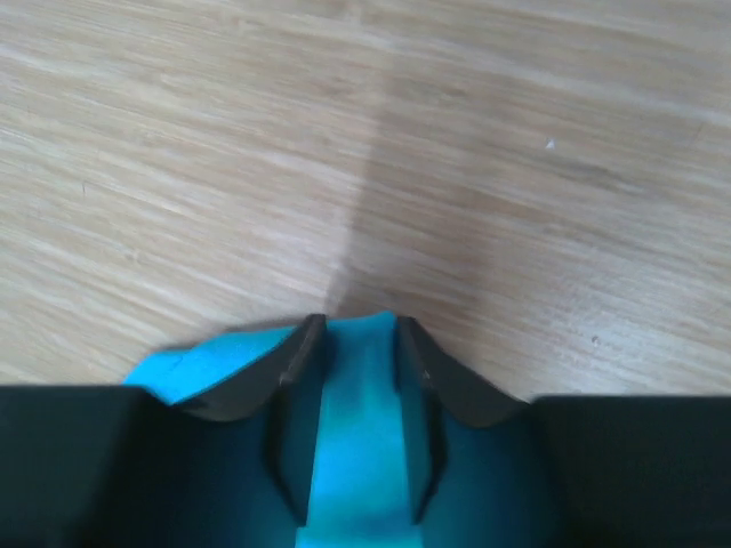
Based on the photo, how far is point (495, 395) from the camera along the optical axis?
81 millimetres

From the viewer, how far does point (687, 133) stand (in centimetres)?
11.9

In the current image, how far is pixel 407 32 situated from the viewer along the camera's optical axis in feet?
0.437

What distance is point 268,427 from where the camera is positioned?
6.6 cm

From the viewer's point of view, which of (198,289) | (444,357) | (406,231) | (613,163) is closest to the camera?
(444,357)

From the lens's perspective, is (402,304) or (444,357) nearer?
(444,357)

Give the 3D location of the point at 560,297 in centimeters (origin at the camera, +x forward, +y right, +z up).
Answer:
(13.7, 5.9, -0.7)

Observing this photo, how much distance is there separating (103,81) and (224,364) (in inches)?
4.54

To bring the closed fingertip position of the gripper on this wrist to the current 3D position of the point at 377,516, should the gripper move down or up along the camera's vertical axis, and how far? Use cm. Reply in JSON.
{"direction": "down", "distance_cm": 6.7}

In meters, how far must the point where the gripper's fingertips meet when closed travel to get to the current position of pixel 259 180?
0.062

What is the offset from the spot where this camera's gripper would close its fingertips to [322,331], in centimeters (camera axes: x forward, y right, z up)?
(-1.7, -1.0, 0.1)

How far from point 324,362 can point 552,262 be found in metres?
0.076

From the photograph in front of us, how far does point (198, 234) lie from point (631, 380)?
15.6 cm

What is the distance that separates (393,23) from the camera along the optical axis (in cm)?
13.4

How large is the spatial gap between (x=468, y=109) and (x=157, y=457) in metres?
0.125

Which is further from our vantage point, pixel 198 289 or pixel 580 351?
pixel 198 289

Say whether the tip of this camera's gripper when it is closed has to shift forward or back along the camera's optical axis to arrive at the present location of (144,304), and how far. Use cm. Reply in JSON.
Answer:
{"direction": "forward", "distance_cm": 3.3}

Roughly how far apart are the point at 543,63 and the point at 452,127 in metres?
0.030

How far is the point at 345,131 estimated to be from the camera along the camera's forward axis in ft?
0.475

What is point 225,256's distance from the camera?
16.7 cm

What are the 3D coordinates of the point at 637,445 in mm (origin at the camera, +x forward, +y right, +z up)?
(32, 20, -13)

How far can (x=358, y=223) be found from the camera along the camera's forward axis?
0.150m

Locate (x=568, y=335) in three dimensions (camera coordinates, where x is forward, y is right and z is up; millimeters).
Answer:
(139, 63, -19)

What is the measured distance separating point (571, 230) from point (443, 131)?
4.8cm

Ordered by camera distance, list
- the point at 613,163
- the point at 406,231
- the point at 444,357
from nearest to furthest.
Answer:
the point at 444,357 → the point at 613,163 → the point at 406,231

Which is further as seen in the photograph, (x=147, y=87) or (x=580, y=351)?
(x=147, y=87)

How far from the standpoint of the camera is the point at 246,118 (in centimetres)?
15.3
